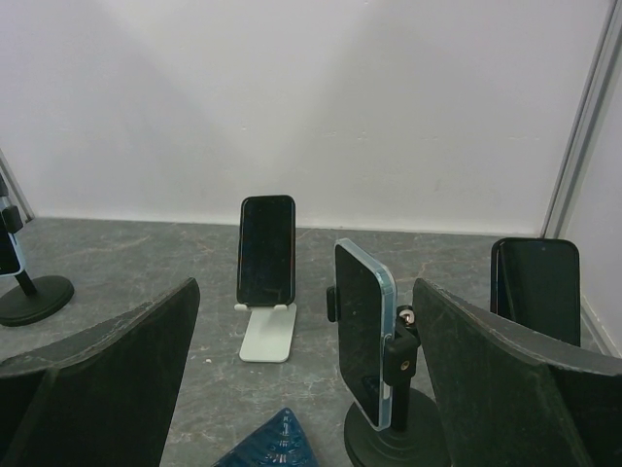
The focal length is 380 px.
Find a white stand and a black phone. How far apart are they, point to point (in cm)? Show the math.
White stand: at (268, 336), depth ≈ 52.5 cm
Black phone: at (266, 248), depth ≈ 50.1 cm
Gap in the image plane ≈ 12.2 cm
Depth gap = 52.5 − 50.1 = 2.4 cm
Distance = √(gap in the image plane² + depth gap²) = √(12.2² + 2.4²) = 12.4 cm
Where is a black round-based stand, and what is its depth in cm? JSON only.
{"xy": [389, 438], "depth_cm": 38.1}
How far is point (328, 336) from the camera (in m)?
0.528
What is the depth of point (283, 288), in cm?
48.4
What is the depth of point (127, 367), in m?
0.092
